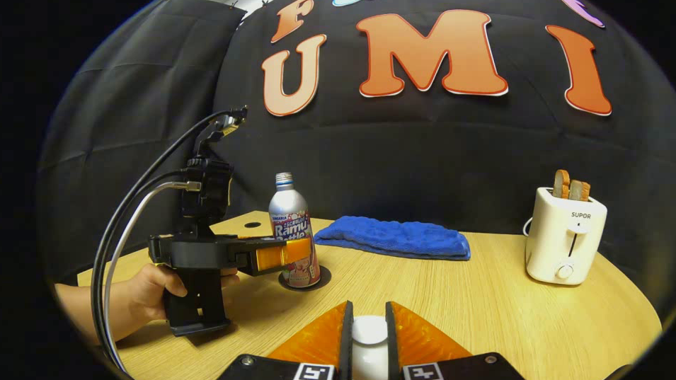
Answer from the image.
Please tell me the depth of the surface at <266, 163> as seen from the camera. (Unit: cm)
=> 77.6 cm
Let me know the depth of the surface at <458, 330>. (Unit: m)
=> 0.199 m
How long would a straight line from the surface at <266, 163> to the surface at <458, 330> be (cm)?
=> 76.5 cm
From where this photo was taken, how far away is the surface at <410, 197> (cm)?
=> 55.9 cm
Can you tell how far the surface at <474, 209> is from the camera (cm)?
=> 47.6 cm
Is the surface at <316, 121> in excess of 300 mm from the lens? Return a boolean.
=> True
